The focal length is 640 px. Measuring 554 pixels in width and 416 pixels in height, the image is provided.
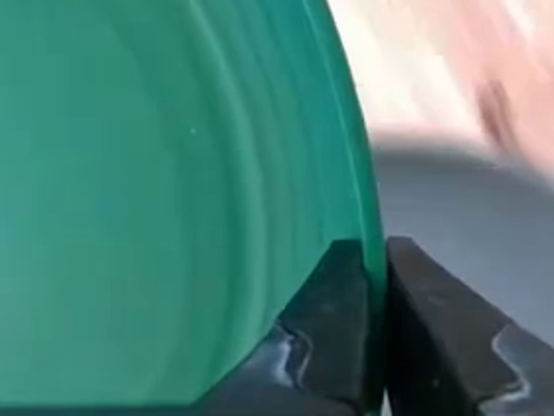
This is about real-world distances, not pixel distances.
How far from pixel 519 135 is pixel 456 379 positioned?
0.785 ft

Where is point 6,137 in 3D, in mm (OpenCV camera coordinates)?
(-60, -16, 145)

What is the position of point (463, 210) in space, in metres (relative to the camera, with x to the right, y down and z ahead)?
(0.086, 0.001, 0.290)

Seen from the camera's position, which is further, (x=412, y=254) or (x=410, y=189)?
(x=410, y=189)

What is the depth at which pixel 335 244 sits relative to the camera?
101 mm

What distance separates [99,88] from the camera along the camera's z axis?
0.135 meters

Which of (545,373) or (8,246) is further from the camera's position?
(8,246)

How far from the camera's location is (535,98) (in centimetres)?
27.8

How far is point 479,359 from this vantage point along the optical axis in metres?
0.065

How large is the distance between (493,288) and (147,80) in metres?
0.192

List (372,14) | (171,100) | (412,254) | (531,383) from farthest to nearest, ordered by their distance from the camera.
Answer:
(372,14) > (171,100) > (412,254) > (531,383)

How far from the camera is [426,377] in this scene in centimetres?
7.8

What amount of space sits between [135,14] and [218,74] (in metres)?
0.022

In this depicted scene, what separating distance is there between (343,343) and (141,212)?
0.263 ft

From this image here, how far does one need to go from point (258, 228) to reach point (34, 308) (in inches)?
2.37

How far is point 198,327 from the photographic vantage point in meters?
0.139

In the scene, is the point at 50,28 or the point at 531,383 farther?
the point at 50,28

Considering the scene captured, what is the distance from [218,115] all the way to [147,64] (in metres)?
0.019

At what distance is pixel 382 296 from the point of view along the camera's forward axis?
0.295ft

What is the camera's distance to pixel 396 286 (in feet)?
0.286

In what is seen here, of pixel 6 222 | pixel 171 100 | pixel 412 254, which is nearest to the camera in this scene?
pixel 412 254

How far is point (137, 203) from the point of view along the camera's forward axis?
0.454 feet

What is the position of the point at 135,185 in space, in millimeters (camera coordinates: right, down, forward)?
(-30, -5, 138)
